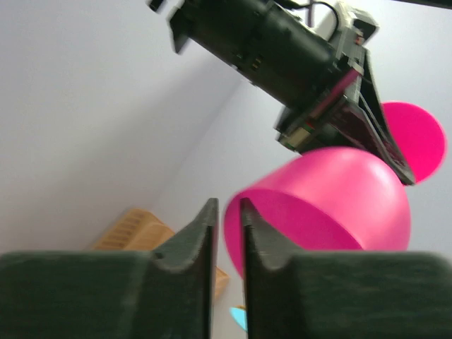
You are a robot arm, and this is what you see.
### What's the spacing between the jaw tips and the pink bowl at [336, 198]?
Roughly 5.7 cm.

